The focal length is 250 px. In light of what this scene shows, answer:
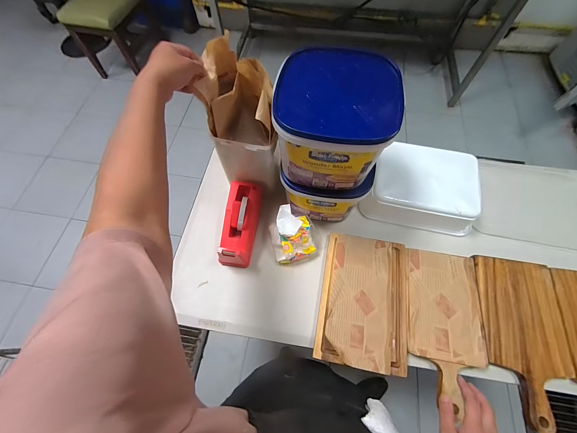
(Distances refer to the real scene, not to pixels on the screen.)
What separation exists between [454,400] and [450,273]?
26.9 centimetres

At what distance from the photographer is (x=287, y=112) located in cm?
41.4

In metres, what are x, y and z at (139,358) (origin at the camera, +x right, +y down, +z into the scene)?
(-0.101, 0.097, 0.172)

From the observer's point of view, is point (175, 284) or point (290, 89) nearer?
point (290, 89)

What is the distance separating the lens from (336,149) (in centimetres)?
41.8

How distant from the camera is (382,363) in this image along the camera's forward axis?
536 millimetres

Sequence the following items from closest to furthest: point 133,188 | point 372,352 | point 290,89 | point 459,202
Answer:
1. point 133,188
2. point 290,89
3. point 372,352
4. point 459,202

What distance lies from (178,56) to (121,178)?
0.224 m

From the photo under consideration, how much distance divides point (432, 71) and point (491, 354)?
8.031ft

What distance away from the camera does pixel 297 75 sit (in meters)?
0.456

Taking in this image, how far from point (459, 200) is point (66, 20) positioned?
2.745 metres

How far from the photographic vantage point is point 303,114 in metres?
0.414

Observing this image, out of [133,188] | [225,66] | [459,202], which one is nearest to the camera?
[133,188]

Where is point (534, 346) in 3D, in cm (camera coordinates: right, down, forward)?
(54.9, 28.9, 56.1)

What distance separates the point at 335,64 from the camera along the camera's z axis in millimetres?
472

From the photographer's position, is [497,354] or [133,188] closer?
[133,188]

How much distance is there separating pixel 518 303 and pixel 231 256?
0.686m

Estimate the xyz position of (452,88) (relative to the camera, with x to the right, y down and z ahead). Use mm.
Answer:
(1396, -1085, 2139)

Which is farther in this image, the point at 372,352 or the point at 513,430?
the point at 513,430

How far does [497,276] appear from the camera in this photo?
2.053 feet

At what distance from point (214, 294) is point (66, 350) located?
0.497 m

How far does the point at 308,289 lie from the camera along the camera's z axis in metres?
0.633

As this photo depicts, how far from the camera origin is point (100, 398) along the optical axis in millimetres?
139
